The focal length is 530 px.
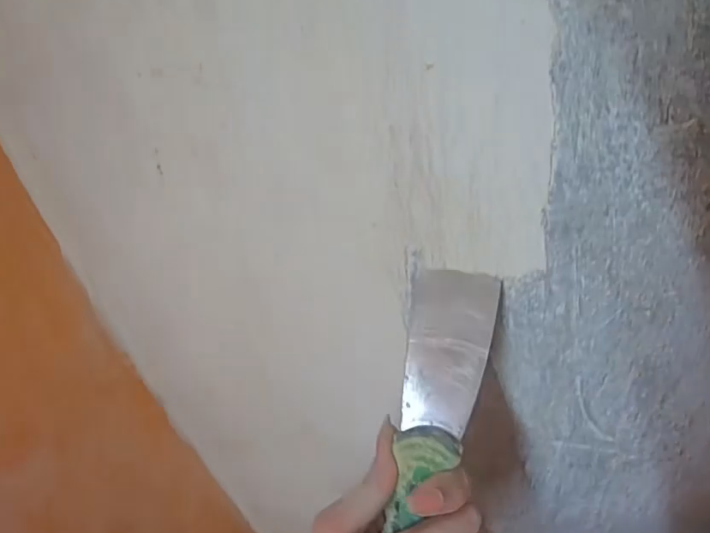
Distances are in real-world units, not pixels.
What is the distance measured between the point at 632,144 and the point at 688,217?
42mm

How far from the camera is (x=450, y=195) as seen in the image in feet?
0.740

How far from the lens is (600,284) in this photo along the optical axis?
229mm

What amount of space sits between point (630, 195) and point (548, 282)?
6.1 cm

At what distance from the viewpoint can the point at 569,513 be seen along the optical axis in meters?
0.362

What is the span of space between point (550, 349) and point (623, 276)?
0.204 feet

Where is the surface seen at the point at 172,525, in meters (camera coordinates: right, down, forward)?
(-0.172, 0.240, 0.431)

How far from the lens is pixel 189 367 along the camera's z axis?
1.217 feet

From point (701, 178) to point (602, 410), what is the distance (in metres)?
0.158

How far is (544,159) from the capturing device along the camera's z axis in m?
0.200

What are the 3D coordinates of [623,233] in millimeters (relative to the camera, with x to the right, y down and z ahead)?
(116, -19, 208)

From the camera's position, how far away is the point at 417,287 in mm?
259

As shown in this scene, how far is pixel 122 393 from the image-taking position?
384mm

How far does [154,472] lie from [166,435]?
3.5cm

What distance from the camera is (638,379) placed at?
0.255 metres

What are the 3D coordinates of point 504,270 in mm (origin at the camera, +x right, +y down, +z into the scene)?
(71, 0, 243)

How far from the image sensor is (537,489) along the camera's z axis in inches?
13.90
